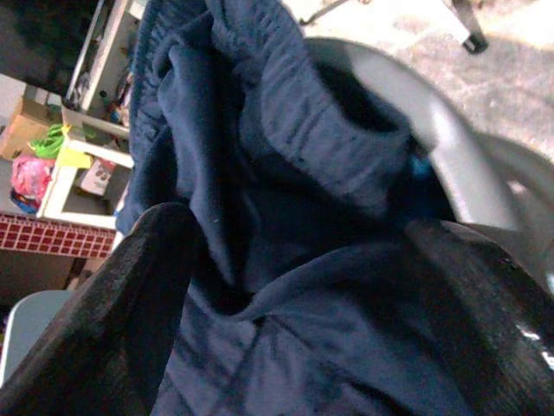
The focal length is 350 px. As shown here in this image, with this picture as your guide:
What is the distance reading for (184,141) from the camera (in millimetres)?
141

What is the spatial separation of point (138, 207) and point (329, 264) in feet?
0.31

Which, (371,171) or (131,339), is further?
(371,171)

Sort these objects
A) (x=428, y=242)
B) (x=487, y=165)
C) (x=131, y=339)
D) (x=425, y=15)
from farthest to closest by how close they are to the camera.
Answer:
(x=425, y=15) → (x=487, y=165) → (x=428, y=242) → (x=131, y=339)

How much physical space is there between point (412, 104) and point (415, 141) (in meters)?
0.01

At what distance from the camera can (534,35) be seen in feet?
2.11

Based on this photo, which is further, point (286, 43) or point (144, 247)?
point (286, 43)

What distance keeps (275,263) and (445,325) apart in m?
0.06

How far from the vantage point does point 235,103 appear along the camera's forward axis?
0.482 feet

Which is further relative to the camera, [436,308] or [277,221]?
[277,221]

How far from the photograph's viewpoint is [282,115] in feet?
0.42

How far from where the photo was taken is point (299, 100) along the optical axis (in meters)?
0.12

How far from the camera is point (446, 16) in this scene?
70.3 cm

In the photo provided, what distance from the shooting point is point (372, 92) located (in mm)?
125

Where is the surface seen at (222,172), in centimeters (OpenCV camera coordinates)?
(-2.2, -1.3, 13.3)

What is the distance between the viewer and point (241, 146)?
0.14 m

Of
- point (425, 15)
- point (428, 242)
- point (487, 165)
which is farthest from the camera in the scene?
point (425, 15)

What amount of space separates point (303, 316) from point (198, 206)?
0.171 feet

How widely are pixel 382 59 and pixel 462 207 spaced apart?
2.40 inches

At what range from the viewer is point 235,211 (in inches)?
4.96

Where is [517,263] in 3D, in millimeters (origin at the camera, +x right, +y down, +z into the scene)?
(45, 11, 65)

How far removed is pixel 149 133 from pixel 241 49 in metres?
0.07

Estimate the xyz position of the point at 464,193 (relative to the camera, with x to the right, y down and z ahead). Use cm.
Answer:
(5.6, -0.4, 10.5)
